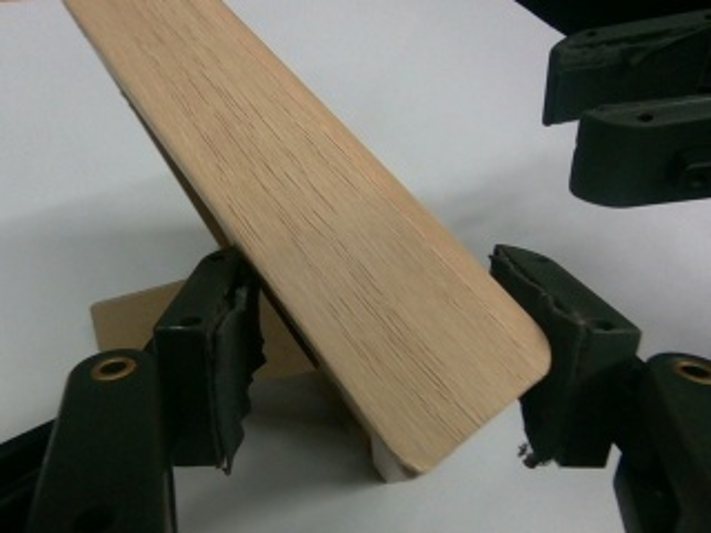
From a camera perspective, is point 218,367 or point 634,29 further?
point 634,29

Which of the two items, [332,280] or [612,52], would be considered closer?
[332,280]

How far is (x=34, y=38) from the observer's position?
0.260 metres

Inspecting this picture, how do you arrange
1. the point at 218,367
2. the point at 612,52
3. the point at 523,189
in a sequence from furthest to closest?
the point at 523,189, the point at 612,52, the point at 218,367

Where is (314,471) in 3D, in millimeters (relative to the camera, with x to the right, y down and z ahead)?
(-14, 70, 163)

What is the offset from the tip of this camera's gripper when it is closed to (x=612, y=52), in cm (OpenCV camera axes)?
(7.0, -6.9, 2.7)

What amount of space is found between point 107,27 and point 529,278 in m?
0.087

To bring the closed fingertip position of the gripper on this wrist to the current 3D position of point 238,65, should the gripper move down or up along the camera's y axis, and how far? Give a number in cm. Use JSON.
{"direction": "up", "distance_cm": 4.2}

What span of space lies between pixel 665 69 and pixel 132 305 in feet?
0.625

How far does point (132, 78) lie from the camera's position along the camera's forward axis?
80 mm

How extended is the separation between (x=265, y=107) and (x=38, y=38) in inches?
10.47

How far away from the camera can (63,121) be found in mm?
228

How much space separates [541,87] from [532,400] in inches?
14.68

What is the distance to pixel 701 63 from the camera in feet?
0.475

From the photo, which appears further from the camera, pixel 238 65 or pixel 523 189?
pixel 523 189

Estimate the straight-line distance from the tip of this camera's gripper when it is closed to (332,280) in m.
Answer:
0.050

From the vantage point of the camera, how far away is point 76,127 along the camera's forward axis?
22.8cm

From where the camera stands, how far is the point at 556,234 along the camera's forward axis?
279 mm

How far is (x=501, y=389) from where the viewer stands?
0.059 m

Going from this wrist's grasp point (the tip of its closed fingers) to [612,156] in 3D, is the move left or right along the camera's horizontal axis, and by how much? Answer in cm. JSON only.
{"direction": "right", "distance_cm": 5.4}

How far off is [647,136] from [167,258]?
0.170 m

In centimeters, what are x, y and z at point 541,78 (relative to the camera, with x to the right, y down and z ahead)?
(14.9, -15.2, 39.7)

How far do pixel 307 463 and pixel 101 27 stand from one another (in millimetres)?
140

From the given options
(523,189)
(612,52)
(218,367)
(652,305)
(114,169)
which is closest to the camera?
(218,367)

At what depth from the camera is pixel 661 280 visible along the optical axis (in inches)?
10.97

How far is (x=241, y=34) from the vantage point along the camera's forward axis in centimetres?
8.6

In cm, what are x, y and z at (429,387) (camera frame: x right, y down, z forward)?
(0.9, 1.5, 5.9)
